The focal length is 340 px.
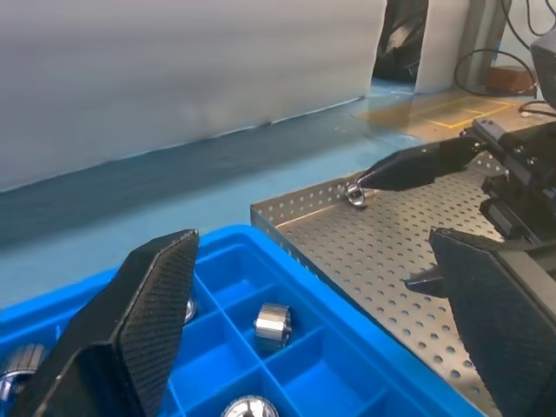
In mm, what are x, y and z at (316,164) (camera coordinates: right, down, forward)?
(64, -76, 566)

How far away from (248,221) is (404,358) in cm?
26.6

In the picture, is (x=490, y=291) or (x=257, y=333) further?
(x=257, y=333)

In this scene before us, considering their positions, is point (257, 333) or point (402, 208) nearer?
point (257, 333)

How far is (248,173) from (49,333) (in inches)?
14.20

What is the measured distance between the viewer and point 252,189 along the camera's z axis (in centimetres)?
49.5

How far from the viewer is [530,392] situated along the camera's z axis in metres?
0.063

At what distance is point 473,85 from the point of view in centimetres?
102.5

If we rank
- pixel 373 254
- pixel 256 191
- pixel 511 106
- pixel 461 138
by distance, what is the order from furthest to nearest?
pixel 511 106 > pixel 256 191 > pixel 373 254 > pixel 461 138

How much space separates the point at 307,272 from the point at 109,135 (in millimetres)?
471

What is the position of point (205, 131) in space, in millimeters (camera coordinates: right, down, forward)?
(-147, -157, 677)

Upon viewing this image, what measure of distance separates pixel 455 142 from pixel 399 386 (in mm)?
143

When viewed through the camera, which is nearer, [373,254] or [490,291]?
[490,291]

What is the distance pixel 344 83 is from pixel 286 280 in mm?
729

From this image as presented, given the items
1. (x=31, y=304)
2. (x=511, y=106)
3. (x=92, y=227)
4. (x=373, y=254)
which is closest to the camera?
(x=31, y=304)

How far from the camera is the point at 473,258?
0.082m

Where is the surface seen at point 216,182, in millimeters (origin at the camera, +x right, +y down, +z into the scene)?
(-95, -43, 521)

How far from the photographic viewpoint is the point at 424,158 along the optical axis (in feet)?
0.656

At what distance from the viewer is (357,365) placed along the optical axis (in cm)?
21.0

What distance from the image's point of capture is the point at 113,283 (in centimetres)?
7.3

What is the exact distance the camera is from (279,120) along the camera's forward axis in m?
0.779

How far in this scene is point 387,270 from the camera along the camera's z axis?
334mm

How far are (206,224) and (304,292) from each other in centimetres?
21.1
